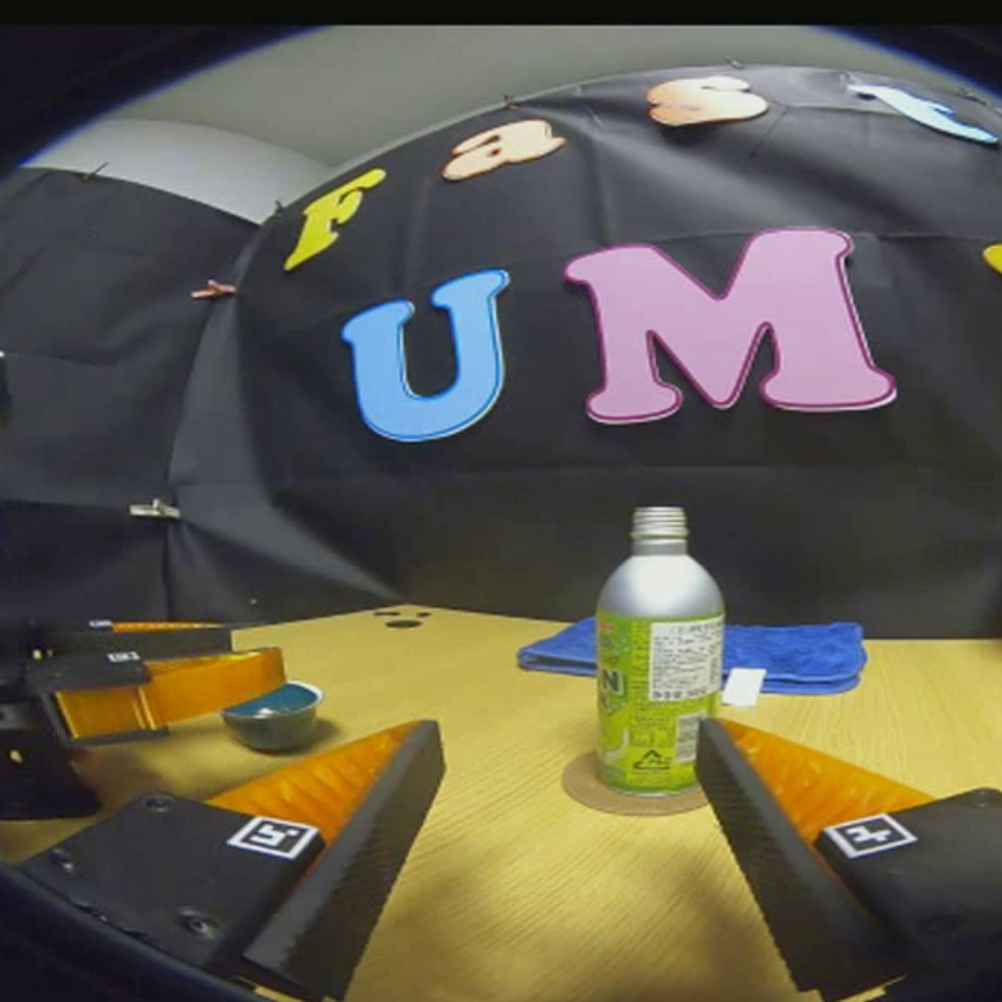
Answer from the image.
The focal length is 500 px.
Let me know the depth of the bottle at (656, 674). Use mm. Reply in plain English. I'd say 226 millimeters.
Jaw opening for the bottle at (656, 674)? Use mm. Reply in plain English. I'd estimate 63 millimeters.
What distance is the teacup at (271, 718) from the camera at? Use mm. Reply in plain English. 270 millimeters.
